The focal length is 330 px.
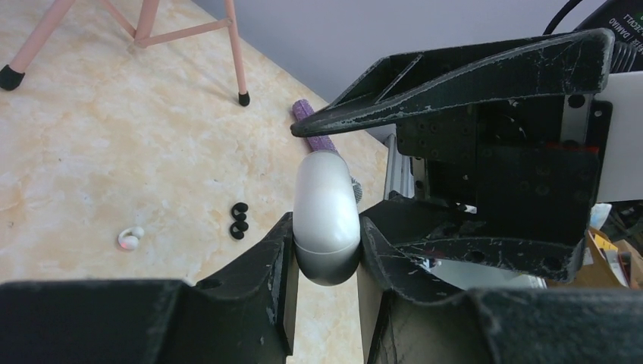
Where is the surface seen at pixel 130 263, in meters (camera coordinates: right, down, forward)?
(-0.215, 0.089, 0.356)

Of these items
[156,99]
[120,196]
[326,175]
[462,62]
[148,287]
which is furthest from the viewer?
[156,99]

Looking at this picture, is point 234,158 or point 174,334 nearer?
point 174,334

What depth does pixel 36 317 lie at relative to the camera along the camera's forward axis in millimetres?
32

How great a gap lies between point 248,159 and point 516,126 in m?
0.438

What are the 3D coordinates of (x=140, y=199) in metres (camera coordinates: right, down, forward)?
(-0.229, 0.022, 0.400)

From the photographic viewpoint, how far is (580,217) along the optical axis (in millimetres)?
145

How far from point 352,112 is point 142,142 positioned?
1.318 ft

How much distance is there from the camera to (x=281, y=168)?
1.874 feet

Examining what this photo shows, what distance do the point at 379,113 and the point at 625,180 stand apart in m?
0.113

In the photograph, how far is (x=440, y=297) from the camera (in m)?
0.066

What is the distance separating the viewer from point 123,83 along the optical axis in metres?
0.477

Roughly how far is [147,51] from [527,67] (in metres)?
0.585

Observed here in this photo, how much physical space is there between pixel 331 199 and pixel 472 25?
27.70 inches

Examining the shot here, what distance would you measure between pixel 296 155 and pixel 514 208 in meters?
0.478

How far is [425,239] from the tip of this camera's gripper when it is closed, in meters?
0.052

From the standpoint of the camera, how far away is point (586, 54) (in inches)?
4.56

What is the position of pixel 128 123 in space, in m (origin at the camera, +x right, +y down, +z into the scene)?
(-0.273, -0.081, 0.447)

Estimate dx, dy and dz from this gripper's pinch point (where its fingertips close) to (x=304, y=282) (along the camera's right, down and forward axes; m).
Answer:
(-0.032, 0.126, 0.323)

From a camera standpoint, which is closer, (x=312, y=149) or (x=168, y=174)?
(x=168, y=174)

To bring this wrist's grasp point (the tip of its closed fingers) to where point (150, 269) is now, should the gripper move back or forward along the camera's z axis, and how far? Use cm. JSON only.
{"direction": "forward", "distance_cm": 21.5}

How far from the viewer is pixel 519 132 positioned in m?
0.159

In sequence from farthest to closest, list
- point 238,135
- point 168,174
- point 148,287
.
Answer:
point 238,135
point 168,174
point 148,287

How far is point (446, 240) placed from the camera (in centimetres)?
16.1

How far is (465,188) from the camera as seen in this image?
18.5 cm

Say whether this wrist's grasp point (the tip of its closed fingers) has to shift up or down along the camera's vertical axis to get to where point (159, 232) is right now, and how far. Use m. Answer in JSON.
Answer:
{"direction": "down", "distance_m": 0.041}

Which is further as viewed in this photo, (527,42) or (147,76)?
(147,76)
